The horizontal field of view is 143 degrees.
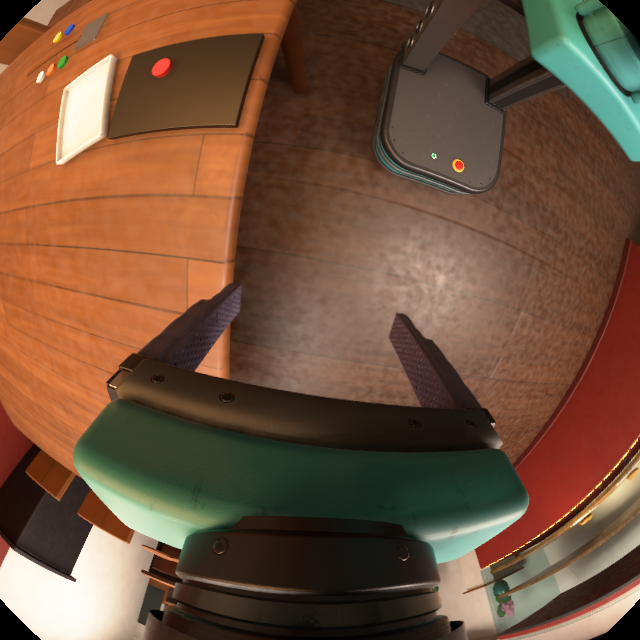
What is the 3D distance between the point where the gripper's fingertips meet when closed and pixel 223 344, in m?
0.28

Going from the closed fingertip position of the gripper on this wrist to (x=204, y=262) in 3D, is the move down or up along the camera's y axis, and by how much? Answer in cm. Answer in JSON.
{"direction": "up", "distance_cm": 8.3}

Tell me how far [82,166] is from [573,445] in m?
3.14

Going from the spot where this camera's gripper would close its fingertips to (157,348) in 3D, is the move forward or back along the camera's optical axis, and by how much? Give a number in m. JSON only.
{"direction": "back", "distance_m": 0.111}

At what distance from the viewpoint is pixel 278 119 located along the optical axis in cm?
84.4

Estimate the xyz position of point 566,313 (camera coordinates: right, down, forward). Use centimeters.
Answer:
(170.1, -4.5, 118.1)

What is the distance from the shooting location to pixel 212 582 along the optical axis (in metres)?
0.02

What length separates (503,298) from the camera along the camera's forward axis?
115.4cm

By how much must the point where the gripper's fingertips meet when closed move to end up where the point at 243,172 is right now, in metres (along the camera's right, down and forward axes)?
(-0.111, -0.211, 0.116)

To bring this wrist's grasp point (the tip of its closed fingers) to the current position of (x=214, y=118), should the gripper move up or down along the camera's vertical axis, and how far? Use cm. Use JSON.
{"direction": "up", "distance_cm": 28.3}

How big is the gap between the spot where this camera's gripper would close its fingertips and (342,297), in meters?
0.97

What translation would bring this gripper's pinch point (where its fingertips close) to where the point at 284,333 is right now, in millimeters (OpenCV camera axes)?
(-172, 73, 1035)

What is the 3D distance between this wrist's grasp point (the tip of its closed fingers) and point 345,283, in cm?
95.3

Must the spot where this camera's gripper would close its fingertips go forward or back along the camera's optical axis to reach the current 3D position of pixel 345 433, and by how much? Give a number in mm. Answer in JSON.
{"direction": "back", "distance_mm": 143}

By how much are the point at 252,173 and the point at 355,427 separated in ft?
3.72

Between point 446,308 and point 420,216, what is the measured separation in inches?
18.78

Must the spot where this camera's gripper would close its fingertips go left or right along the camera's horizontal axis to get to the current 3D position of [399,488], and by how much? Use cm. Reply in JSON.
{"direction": "right", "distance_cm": 2.1}

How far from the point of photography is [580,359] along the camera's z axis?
1.34m

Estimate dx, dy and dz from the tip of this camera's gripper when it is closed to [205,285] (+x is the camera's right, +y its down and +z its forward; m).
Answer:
(-0.183, -0.049, 0.175)

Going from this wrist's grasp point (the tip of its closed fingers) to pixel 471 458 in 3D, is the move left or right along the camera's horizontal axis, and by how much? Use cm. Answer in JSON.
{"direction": "right", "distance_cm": 4.7}
